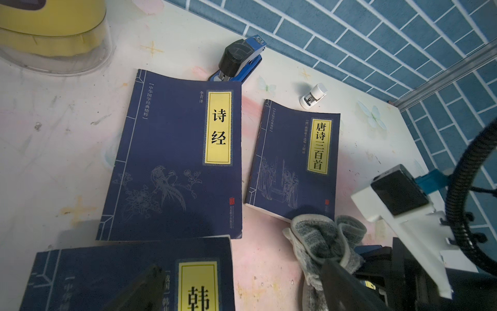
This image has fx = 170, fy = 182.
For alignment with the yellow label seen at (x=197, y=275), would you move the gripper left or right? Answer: left
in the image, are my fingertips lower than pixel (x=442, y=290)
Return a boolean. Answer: false
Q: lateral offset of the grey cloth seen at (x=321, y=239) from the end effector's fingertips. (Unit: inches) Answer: 3.7 inches to the right
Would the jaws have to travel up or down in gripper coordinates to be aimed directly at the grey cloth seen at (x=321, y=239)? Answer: down
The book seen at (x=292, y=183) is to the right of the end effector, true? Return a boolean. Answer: true
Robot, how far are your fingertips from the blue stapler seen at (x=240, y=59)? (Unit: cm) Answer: 22.0 centimeters
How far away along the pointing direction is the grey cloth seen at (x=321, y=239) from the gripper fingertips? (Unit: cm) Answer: 8.6 centimeters
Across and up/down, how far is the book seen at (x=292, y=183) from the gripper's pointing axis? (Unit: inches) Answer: 2.9 inches to the right, 1.9 inches down
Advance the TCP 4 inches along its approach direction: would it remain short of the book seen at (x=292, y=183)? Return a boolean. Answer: true
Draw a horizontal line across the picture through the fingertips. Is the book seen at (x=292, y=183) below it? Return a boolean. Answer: false
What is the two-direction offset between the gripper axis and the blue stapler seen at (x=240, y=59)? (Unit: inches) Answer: 0.1 inches to the left, 4.0 inches up
